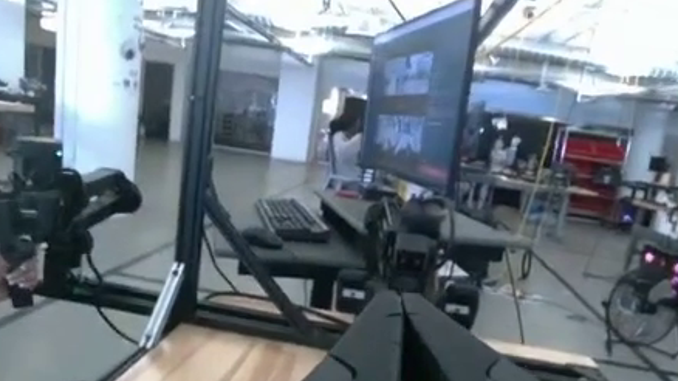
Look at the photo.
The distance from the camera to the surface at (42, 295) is 89.5 cm.
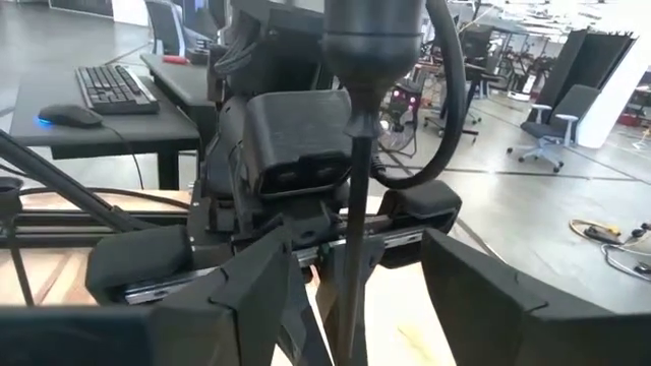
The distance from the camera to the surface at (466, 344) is 7.8 cm.
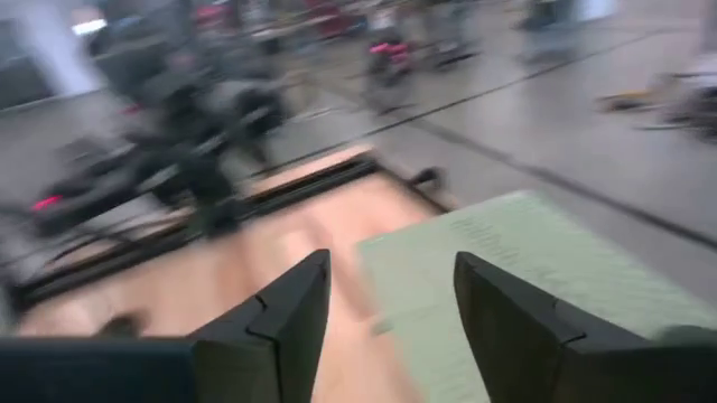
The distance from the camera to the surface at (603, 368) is 4.9 cm.
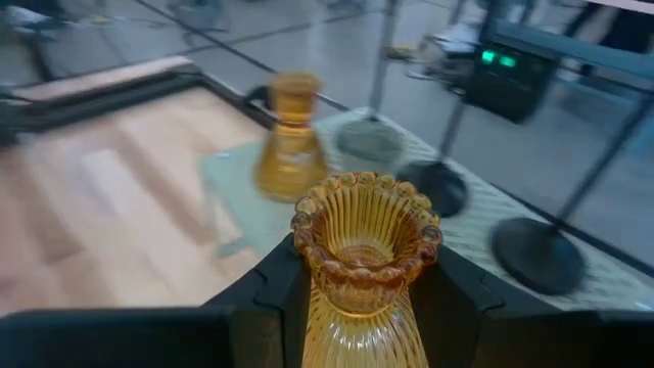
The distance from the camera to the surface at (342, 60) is 328.1 cm.
